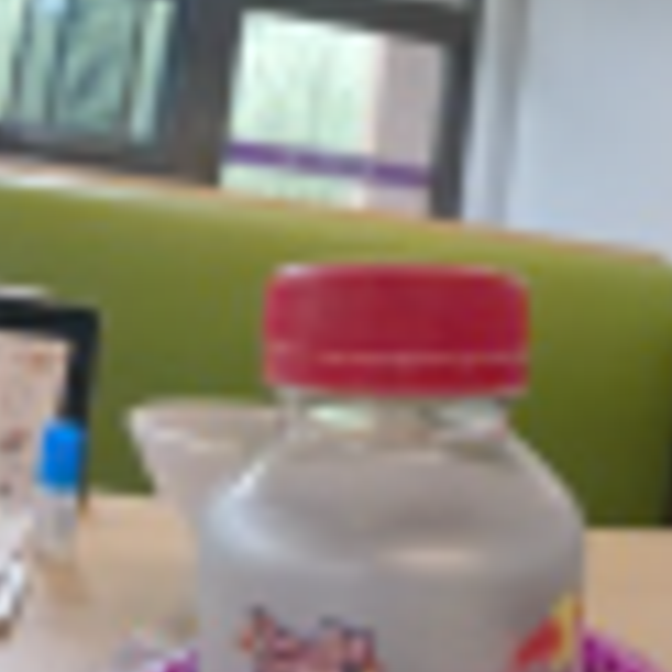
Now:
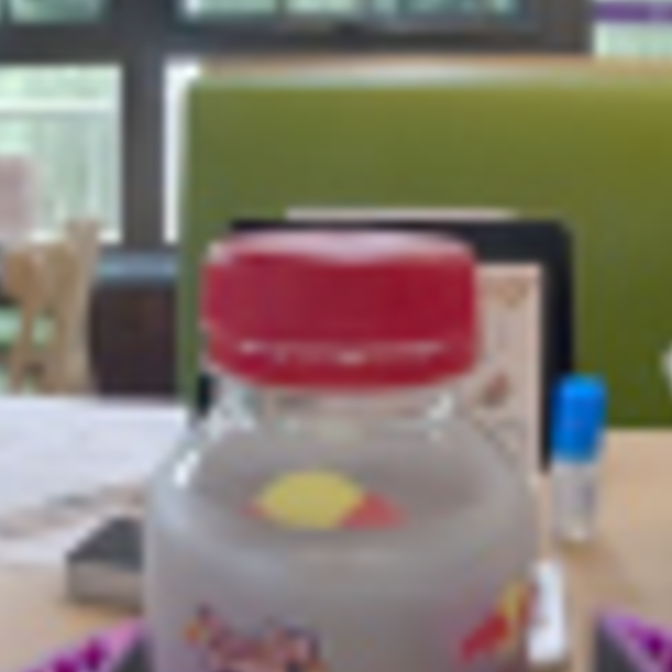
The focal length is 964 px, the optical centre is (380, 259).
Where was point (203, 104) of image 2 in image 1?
out of view
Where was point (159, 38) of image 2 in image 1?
out of view
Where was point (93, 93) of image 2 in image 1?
out of view
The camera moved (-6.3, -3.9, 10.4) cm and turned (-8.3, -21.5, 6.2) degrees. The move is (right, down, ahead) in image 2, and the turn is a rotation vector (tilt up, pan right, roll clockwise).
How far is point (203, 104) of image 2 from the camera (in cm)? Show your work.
Same point in image 1: out of view, so can't triangulate
Depth by eye ≈ 124.6 cm
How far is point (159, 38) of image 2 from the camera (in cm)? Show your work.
Same point in image 1: out of view, so can't triangulate
Depth by eye ≈ 292.7 cm
